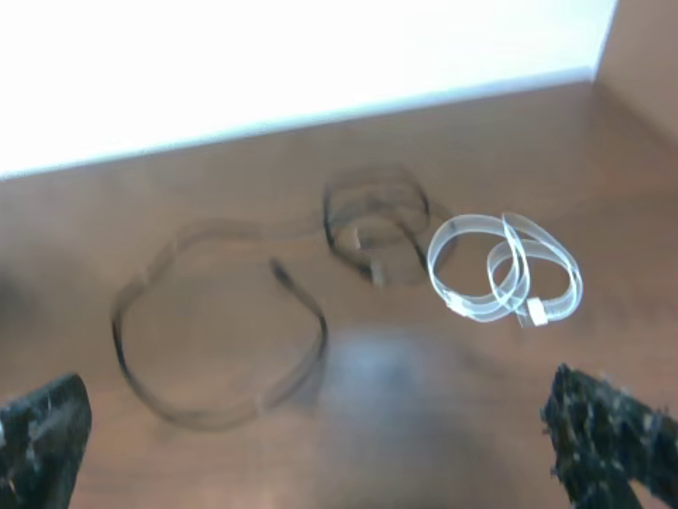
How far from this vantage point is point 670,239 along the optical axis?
548mm

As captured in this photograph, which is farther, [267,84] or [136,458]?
[267,84]

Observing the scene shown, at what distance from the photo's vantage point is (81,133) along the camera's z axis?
79.7 centimetres

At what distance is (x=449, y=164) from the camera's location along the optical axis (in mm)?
697

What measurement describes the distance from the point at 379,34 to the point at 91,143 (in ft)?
1.799

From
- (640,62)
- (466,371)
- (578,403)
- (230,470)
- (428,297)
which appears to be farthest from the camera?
(640,62)

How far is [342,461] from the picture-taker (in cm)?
40.3

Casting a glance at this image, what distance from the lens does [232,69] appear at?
0.756 m

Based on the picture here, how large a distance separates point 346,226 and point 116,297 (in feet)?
1.034

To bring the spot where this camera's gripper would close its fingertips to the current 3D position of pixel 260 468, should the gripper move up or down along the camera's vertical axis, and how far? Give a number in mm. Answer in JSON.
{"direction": "down", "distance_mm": 156}

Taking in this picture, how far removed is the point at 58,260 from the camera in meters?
0.635

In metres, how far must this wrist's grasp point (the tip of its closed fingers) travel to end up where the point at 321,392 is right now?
0.371

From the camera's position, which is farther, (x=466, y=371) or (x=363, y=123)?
(x=363, y=123)

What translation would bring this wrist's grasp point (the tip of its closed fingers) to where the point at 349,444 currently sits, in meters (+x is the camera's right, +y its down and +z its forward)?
(0.016, 0.136, 0.318)

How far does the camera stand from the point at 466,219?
0.609m

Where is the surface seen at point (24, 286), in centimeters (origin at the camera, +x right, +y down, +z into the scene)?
(-43.8, 4.4, 60.6)

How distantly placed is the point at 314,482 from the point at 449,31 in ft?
2.304

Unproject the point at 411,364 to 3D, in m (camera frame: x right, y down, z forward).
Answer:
(0.072, 0.110, 0.466)

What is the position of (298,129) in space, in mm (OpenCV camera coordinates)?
(-74, -226, 827)

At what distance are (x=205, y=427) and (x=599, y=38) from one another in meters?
0.865

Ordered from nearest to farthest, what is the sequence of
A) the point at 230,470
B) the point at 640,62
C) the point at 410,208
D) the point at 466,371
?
the point at 230,470, the point at 466,371, the point at 410,208, the point at 640,62

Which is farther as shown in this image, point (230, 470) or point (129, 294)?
point (129, 294)

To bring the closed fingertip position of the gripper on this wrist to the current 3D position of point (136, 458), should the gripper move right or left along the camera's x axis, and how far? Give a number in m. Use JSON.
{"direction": "left", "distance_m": 0.185}

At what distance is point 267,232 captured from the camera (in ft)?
2.077

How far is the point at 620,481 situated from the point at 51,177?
0.951 meters

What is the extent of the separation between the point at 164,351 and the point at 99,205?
1.149ft

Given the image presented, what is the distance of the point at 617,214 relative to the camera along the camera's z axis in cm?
58.6
